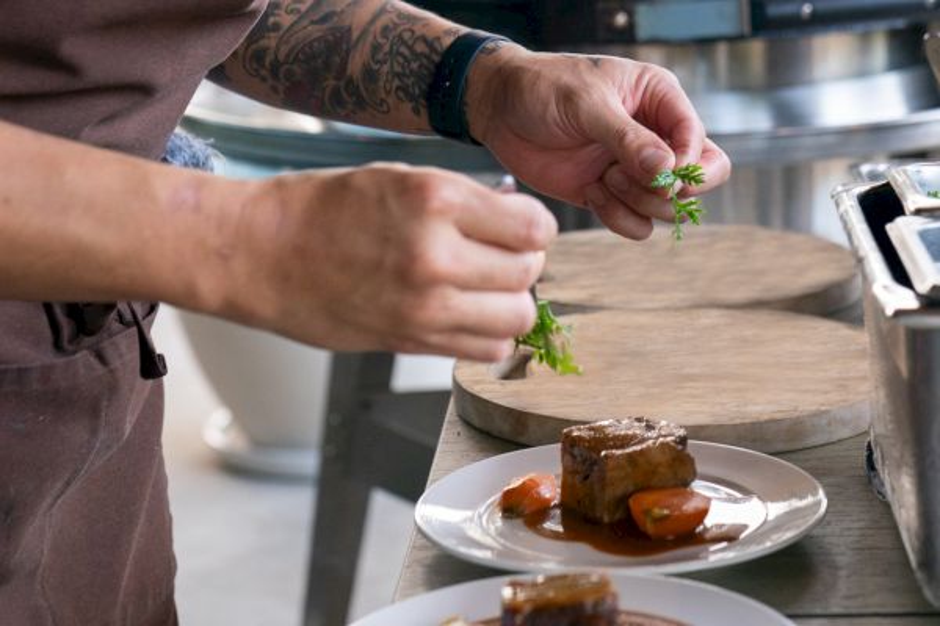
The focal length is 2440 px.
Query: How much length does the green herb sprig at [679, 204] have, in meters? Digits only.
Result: 0.049
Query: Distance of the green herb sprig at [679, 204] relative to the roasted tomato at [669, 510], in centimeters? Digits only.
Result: 29.3
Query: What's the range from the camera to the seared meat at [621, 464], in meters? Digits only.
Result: 1.462
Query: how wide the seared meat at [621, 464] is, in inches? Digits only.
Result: 3.1
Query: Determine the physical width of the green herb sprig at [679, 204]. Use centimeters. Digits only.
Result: 3.5
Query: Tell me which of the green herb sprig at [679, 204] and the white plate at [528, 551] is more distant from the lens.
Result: green herb sprig
